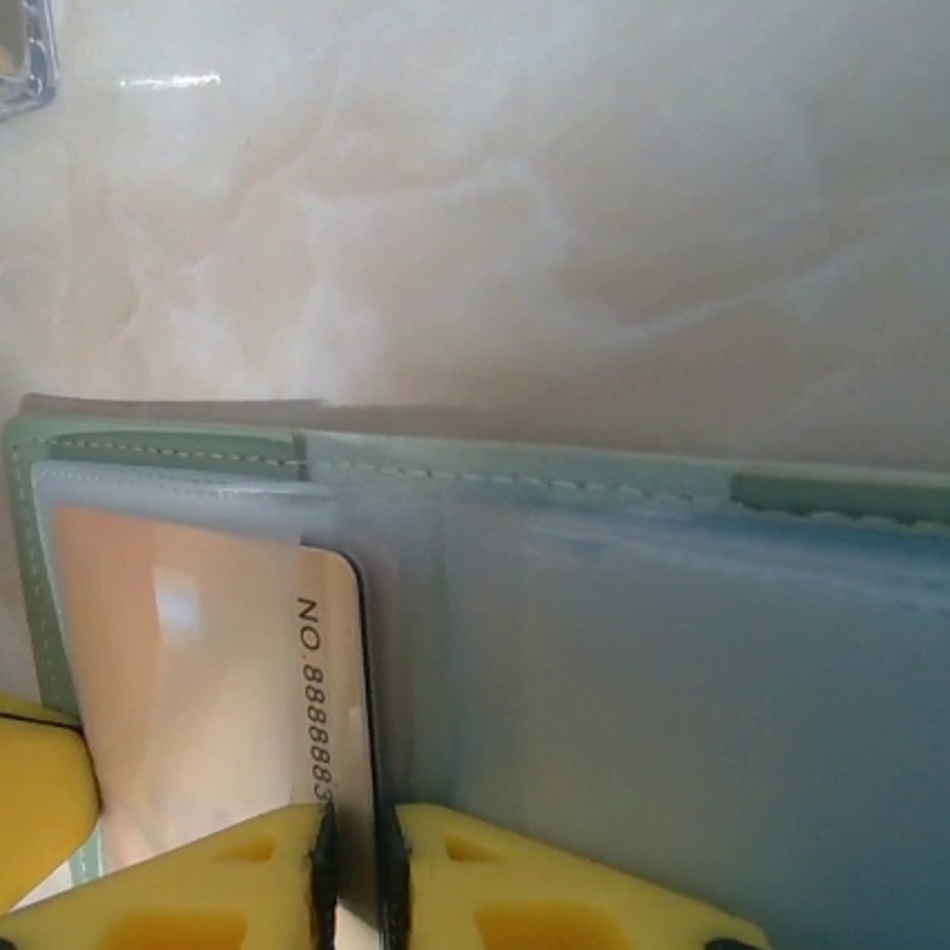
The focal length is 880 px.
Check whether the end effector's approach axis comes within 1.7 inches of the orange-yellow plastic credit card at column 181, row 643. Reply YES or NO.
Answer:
YES.
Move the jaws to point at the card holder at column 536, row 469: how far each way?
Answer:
0.6 inches to the right; 1.7 inches up.
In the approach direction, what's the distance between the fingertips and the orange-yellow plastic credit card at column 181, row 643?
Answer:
About 0.9 inches.
